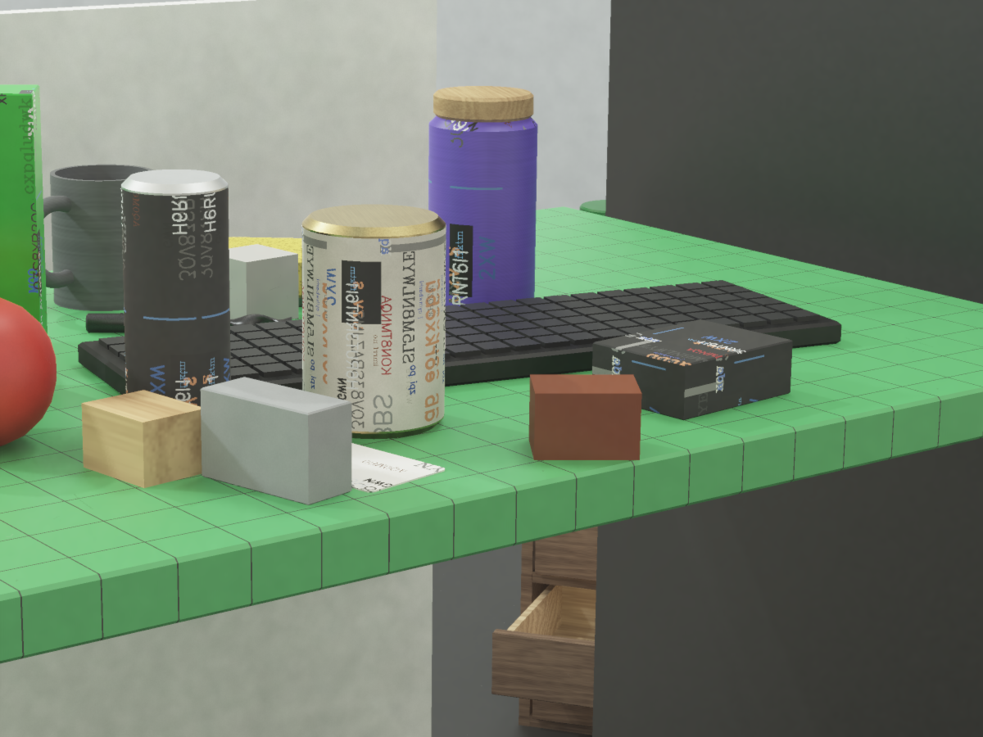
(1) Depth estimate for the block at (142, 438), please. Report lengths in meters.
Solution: 1.13 m
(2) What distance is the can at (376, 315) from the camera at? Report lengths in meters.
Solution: 1.21 m
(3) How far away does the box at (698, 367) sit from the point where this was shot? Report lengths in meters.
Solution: 1.27 m
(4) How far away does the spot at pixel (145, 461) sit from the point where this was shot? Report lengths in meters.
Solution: 1.13 m
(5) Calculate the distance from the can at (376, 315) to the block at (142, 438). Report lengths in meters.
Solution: 0.14 m
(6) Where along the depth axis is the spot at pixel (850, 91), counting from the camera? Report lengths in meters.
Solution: 1.70 m
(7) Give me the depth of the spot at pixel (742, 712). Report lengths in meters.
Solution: 1.89 m
